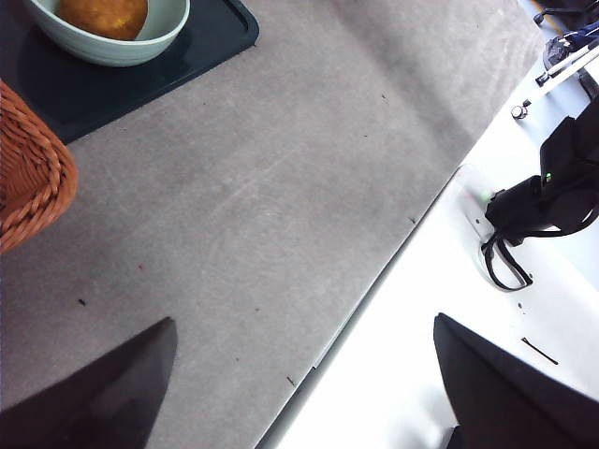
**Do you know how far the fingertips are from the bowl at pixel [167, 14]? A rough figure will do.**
33 cm

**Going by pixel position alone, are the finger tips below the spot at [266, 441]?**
no

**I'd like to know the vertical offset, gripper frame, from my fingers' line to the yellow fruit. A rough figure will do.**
10 cm up

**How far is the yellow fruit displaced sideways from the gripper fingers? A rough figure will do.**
14 cm to the left

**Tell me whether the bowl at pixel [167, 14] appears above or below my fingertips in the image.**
above

